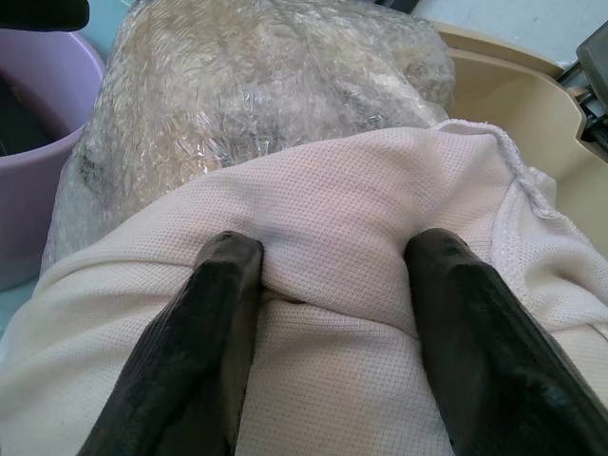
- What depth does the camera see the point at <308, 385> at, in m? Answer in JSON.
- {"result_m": 0.082}
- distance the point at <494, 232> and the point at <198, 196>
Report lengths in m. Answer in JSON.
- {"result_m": 0.084}
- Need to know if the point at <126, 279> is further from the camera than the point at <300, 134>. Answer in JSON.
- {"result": false}
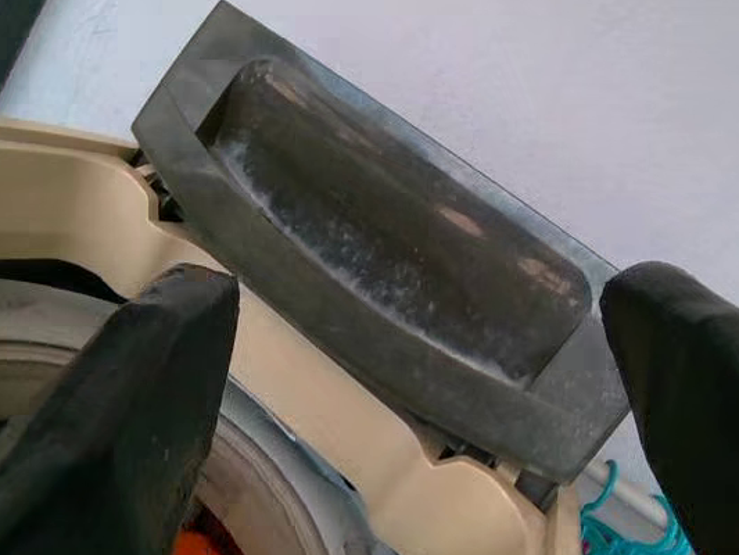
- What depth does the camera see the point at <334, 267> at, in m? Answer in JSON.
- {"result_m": 0.442}
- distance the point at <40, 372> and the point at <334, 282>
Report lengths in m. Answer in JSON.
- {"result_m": 0.252}
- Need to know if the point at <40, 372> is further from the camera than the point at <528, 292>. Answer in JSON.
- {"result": true}
